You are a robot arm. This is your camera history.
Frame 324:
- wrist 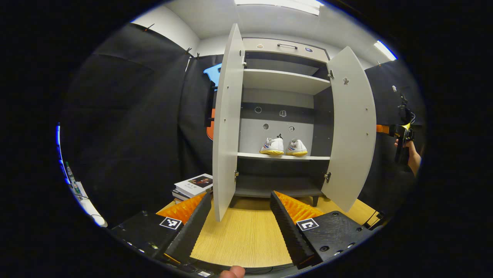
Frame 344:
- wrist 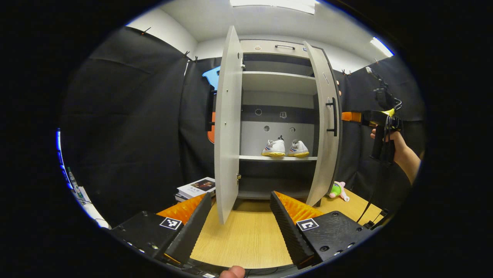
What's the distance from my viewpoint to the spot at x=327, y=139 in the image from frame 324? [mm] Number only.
521
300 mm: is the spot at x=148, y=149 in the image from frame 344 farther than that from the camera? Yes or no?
Yes
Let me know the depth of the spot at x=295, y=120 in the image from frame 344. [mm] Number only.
729
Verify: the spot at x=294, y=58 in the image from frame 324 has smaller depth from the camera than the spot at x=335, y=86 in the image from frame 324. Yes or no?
No
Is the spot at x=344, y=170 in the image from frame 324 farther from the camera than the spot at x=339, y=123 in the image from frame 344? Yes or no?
No
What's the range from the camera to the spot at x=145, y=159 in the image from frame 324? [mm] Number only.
597
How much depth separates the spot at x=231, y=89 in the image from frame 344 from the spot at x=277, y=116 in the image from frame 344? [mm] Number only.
415
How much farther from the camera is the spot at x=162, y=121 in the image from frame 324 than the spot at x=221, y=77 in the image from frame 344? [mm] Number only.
472
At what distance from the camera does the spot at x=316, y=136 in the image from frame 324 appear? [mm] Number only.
669
